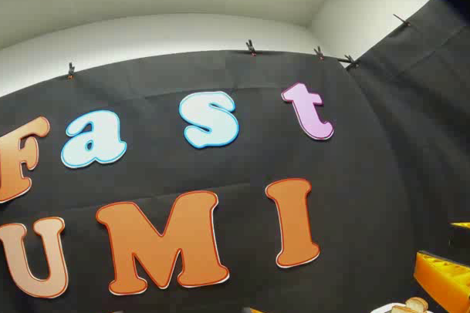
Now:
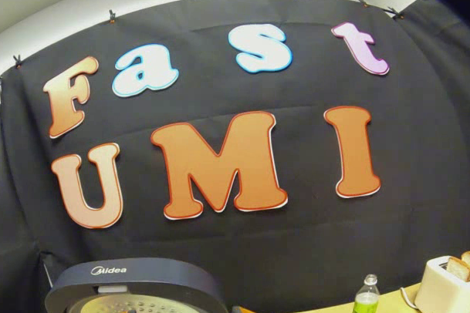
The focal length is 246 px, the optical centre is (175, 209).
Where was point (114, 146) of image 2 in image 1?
[59, 221]
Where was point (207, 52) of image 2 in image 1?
[157, 124]
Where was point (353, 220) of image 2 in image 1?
[291, 287]
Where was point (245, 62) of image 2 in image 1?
[193, 137]
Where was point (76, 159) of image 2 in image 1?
[21, 228]
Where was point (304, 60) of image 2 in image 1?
[250, 131]
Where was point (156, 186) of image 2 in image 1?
[100, 263]
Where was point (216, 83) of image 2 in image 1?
[163, 159]
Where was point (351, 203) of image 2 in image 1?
[290, 271]
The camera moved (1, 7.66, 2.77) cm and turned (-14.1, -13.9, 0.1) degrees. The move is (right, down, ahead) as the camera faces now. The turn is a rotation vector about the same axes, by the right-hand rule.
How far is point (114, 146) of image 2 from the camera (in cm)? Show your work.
Same point in image 1: (59, 221)
Lens distortion: too large to triangulate
Depth ≈ 75.8 cm
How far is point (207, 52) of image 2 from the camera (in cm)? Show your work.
Same point in image 1: (157, 124)
Lens distortion: too large to triangulate
Depth ≈ 62.4 cm
